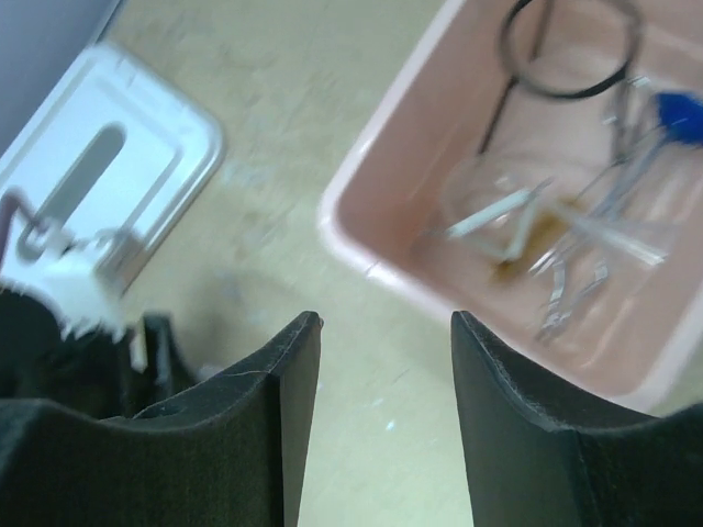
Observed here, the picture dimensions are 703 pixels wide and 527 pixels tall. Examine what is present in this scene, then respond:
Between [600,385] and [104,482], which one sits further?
[600,385]

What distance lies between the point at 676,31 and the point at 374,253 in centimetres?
28.7

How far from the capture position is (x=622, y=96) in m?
0.382

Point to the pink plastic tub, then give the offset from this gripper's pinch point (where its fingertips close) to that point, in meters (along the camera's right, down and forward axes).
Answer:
(388, 165), offset (0.014, -0.082, 0.166)

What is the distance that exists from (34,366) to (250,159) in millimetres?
278

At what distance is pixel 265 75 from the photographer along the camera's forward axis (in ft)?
1.597

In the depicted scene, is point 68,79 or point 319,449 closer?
point 319,449

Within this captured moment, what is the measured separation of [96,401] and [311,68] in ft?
1.127

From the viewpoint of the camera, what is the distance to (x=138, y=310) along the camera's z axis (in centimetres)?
48.5

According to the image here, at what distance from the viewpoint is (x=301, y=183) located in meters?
0.456

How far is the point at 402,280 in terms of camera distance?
0.265 meters

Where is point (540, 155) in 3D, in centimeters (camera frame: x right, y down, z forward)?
(16.1, -9.2, 39.5)

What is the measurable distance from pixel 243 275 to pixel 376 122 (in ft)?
0.747

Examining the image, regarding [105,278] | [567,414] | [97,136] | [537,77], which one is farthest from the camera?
[97,136]

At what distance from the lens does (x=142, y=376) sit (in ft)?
1.157

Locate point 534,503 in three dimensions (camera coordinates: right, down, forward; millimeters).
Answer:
(26, 34, 65)

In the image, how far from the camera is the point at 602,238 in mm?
365

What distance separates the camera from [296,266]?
0.444 metres
